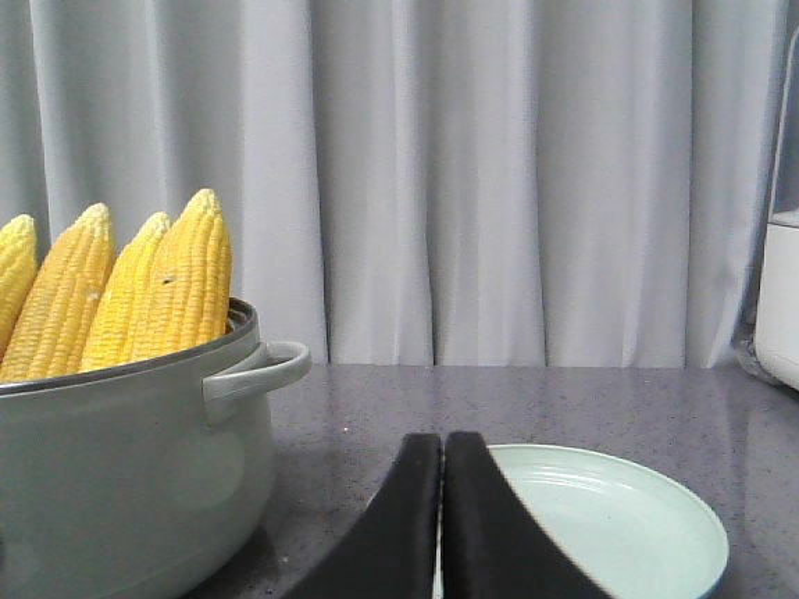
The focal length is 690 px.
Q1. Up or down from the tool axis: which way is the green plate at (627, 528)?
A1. Go down.

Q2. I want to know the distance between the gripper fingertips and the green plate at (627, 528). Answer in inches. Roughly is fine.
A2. The green plate at (627, 528) is 12 in away.

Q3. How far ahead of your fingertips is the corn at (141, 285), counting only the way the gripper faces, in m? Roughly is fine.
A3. About 0.31 m.

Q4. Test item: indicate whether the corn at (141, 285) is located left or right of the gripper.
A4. Left!

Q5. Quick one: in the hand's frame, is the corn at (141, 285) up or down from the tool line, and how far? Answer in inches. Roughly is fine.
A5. Shift 3 in down.

